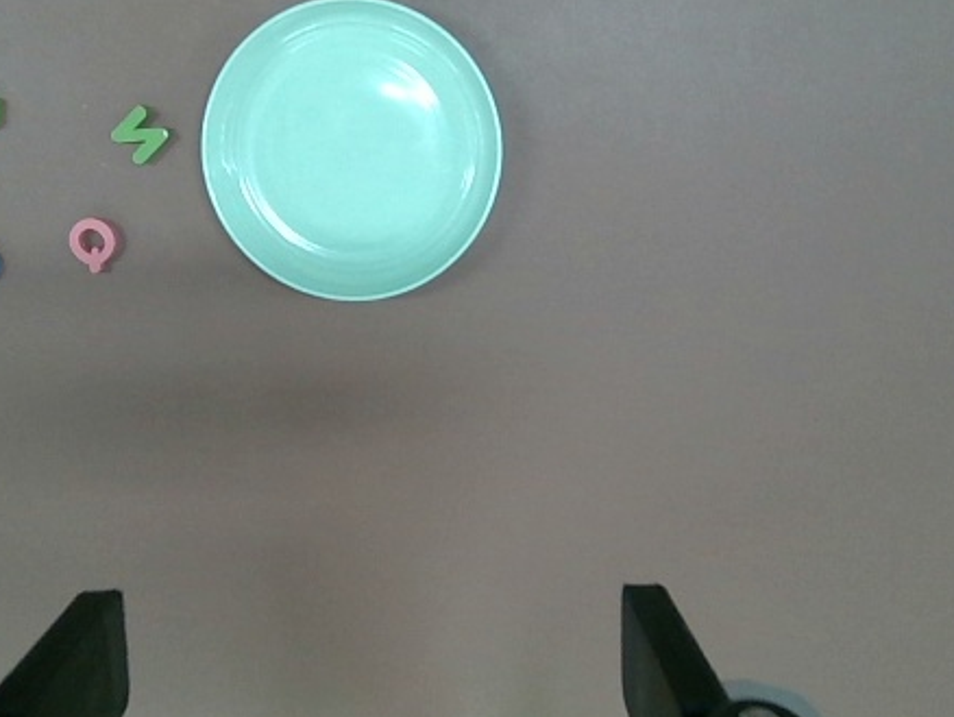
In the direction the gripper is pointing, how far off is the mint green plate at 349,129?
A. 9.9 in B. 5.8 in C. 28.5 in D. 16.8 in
D
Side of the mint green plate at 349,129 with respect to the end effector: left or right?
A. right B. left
B
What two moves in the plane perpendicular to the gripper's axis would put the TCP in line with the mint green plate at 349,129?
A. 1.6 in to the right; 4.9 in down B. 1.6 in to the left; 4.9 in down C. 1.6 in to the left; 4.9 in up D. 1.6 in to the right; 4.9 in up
C
